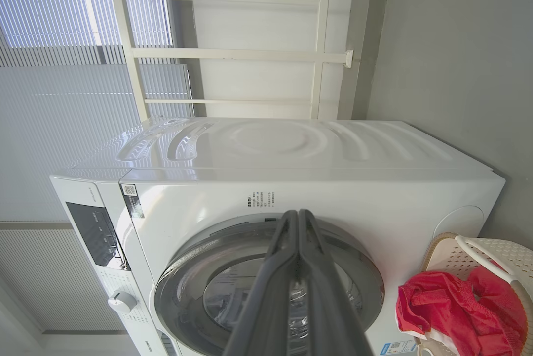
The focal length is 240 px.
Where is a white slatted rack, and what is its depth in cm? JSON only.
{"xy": [318, 57], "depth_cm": 101.6}
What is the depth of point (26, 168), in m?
1.10
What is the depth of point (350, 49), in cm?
102.6
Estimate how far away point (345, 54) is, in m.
1.02
